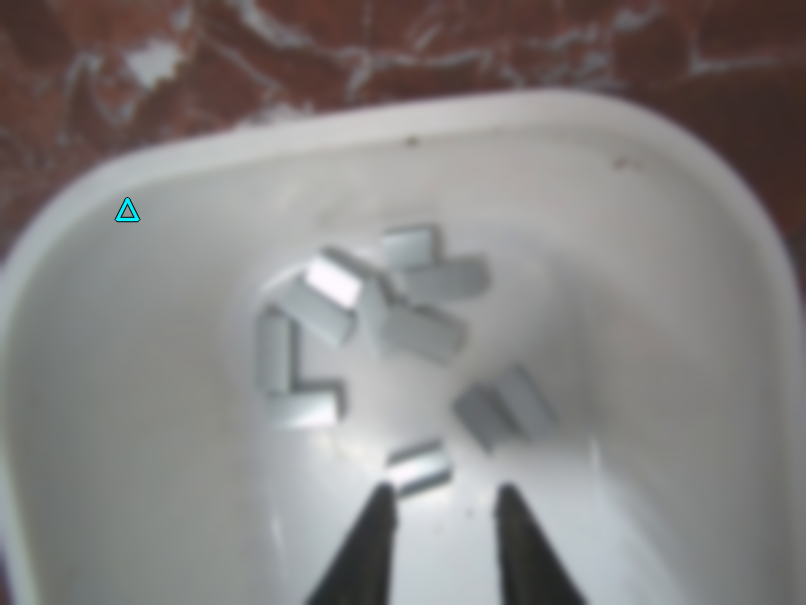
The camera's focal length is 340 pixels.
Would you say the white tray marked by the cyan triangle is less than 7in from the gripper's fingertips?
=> yes
